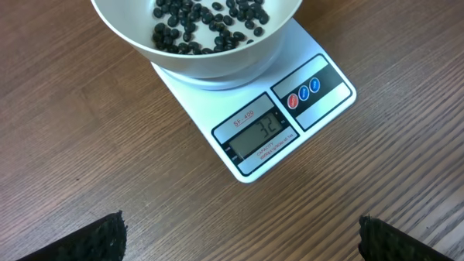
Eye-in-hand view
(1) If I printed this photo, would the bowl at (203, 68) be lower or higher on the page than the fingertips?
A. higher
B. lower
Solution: A
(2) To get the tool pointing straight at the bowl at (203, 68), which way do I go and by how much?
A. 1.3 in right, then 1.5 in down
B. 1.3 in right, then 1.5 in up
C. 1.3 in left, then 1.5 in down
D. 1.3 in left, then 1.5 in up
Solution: D
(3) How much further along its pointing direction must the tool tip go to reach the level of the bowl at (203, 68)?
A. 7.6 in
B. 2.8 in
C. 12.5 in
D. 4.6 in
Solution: D
